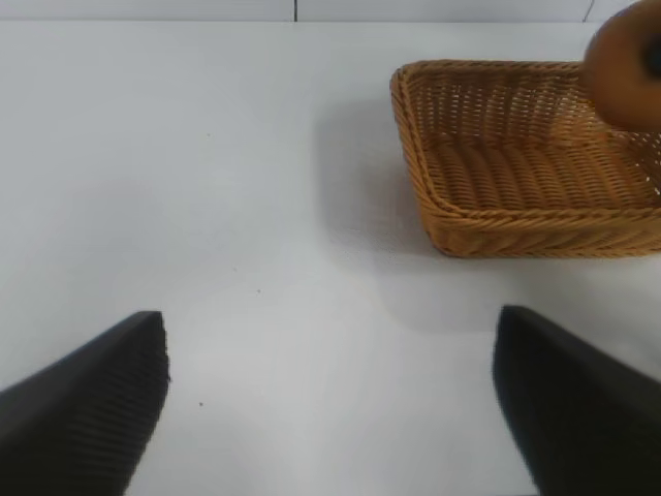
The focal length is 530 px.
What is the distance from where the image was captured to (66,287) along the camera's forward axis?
1.344 ft

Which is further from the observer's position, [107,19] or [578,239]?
[107,19]

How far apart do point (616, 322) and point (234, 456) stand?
306 mm

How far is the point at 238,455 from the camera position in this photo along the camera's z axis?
0.344 m

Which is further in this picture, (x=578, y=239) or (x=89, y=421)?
(x=578, y=239)

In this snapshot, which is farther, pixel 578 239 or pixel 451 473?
pixel 578 239

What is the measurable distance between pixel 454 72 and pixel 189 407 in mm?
351

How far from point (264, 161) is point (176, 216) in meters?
0.101

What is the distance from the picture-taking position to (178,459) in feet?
1.114

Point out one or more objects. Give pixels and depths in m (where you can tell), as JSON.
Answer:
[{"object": "orange", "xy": [620, 67]}, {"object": "basket", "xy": [516, 221], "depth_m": 0.365}]

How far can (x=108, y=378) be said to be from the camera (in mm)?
95

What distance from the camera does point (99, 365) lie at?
0.092 meters

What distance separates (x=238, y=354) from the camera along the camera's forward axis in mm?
387

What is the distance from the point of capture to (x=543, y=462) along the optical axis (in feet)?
0.336

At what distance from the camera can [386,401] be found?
0.373 meters

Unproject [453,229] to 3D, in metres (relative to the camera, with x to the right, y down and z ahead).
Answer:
(0.084, -0.003, 0.383)

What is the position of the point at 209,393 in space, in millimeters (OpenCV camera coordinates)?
(-88, 109, 368)

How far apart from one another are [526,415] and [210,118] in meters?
0.489
